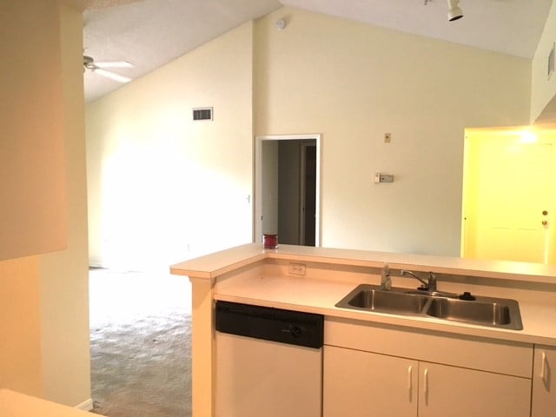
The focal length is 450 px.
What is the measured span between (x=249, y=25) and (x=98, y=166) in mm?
3356

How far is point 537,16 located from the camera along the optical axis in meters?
3.33

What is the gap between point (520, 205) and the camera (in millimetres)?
5941

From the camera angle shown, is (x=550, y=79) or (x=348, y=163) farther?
(x=348, y=163)

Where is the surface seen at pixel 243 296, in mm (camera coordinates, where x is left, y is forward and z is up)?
(175, 2301, -450)

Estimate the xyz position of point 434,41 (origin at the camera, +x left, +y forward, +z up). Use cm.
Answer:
(-177, 509, 189)

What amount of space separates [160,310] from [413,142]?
353 centimetres

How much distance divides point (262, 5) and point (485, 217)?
4.08 metres

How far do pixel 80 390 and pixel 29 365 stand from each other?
172 centimetres

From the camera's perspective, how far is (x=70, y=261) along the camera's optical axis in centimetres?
284

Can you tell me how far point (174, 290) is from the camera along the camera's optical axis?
607 cm

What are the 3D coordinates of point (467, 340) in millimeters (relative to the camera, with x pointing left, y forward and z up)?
(-799, 1898, -554)

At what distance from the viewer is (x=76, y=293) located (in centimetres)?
290

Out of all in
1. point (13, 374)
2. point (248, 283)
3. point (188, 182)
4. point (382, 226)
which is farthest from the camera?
point (188, 182)

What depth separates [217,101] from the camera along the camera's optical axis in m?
6.31

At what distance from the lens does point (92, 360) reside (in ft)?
12.4

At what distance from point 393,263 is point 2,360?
1.88 m

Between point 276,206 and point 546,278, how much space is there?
16.5 feet

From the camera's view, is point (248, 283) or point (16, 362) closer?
point (16, 362)

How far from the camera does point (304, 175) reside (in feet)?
24.8

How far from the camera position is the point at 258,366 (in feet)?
7.44

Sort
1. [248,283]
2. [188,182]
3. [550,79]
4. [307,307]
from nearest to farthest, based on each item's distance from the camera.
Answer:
[307,307], [248,283], [550,79], [188,182]

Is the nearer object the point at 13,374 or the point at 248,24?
the point at 13,374
